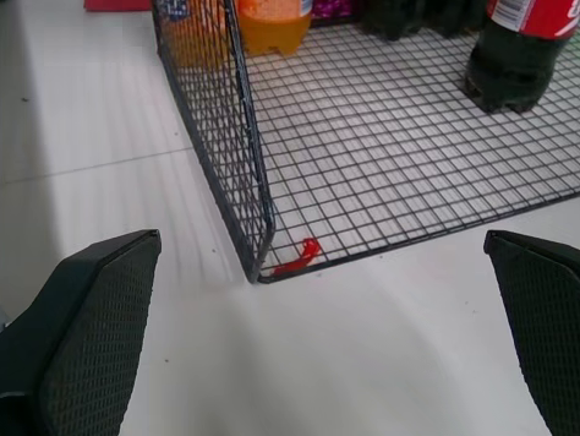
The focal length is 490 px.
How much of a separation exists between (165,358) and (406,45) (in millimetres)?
348

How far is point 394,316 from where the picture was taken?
23.9 centimetres

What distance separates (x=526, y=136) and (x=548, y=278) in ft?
0.996

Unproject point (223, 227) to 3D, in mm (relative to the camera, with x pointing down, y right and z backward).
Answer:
(5, -38, -274)

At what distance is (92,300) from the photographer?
0.231 feet

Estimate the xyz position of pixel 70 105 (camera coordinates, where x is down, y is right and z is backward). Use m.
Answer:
(-0.082, -0.161, -0.347)

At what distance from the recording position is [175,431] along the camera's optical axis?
0.196 m

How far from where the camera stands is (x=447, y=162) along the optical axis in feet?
1.065

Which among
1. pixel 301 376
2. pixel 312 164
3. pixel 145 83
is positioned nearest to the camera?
pixel 301 376

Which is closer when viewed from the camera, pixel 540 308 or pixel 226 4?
pixel 540 308

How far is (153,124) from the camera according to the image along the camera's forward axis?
33.8cm

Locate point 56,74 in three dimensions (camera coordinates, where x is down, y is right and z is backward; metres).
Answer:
(-0.114, -0.184, -0.373)

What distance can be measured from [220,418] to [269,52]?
30.4 centimetres

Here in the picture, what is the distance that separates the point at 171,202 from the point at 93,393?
8.81 inches

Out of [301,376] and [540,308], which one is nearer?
[540,308]

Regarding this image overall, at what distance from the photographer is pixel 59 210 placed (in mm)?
277

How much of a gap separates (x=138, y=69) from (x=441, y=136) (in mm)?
242

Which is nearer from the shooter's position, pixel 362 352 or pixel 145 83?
pixel 362 352

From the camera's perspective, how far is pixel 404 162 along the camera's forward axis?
32.2 cm

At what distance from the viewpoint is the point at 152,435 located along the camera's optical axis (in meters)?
0.194

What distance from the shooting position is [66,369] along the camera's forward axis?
0.062 m

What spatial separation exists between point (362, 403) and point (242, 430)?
0.170ft

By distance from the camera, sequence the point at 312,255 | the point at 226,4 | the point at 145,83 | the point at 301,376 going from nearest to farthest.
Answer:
1. the point at 226,4
2. the point at 301,376
3. the point at 312,255
4. the point at 145,83
